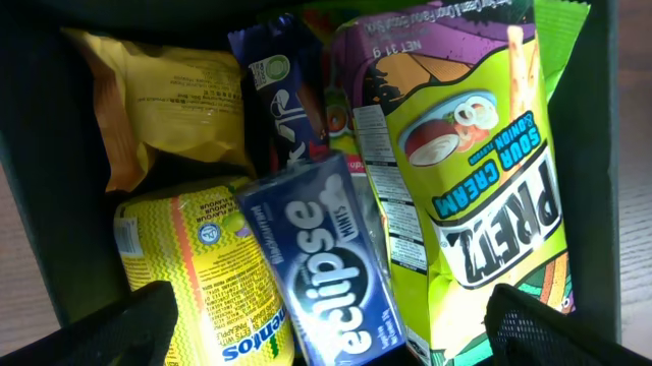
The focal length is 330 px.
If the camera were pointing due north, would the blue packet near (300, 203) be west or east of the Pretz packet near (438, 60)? West
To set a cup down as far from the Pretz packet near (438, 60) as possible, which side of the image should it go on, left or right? Left
